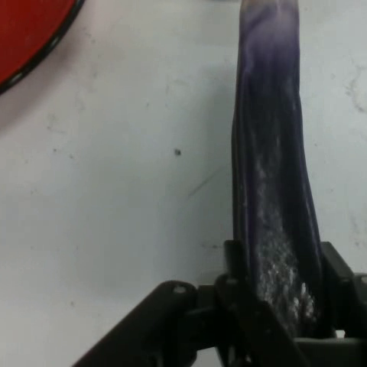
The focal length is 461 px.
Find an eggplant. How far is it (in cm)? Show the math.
Position in the image: (271, 167)
Endpoints: (232, 171), (305, 165)
Apparent span = √((305 − 232)² + (171 − 165)²) = 73 px
Actual span ≈ 2.9 cm
Distance = focal length × actual span ÷ apparent span = 461 × 2.9 ÷ 73 = 18.3 cm
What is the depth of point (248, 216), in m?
0.17
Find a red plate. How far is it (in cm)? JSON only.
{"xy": [3, 53], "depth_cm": 28.9}
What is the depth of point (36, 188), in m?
0.28
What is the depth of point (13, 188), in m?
0.28
